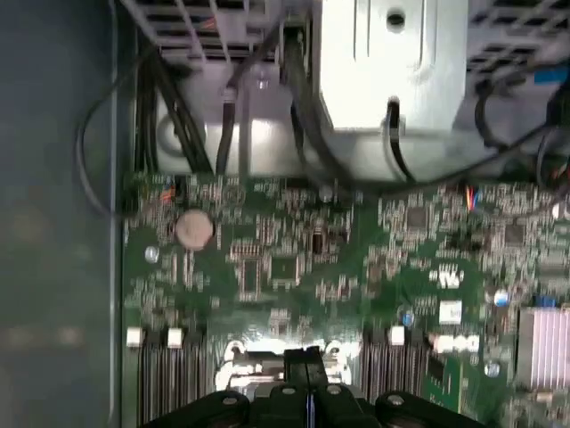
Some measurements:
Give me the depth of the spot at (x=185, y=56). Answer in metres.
0.189
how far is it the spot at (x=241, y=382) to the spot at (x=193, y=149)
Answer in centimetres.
13.2
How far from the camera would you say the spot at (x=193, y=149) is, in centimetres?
20.2
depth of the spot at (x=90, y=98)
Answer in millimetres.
159
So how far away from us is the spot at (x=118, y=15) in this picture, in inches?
7.2
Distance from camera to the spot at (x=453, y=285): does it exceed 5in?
yes
